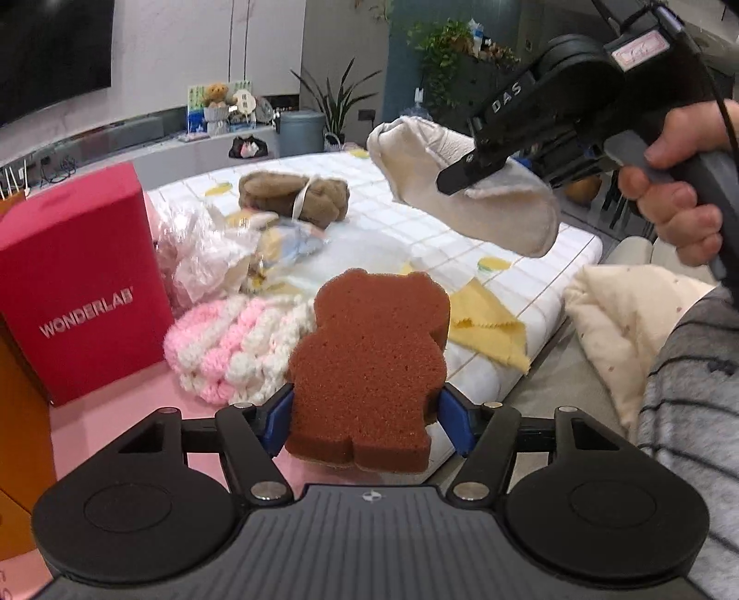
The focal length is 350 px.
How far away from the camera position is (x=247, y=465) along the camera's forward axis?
0.223 ft

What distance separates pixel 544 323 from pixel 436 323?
0.198 metres

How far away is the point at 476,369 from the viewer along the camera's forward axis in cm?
23.0

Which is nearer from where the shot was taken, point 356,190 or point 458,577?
point 458,577

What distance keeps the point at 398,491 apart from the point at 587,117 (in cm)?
18.9

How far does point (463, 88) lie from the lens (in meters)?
2.427

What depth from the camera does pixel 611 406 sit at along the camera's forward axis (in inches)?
8.20

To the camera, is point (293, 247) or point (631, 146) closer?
point (631, 146)

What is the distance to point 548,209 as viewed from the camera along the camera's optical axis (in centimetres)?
19.0

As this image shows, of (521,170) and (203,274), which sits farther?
(203,274)

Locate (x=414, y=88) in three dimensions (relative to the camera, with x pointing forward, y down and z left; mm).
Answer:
(2398, -1790, -371)

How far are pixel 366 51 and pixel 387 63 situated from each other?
0.215m

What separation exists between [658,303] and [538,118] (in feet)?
0.596

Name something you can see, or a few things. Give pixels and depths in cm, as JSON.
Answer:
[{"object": "red box", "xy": [77, 286], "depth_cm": 14.3}, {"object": "brown bear-shaped sponge", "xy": [370, 365], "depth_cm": 13.0}]

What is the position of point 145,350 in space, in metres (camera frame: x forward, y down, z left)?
(0.195, 0.028, 0.149)

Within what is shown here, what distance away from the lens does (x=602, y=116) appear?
0.416 feet

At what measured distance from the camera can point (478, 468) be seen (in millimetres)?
67

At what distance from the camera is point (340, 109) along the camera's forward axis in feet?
6.245
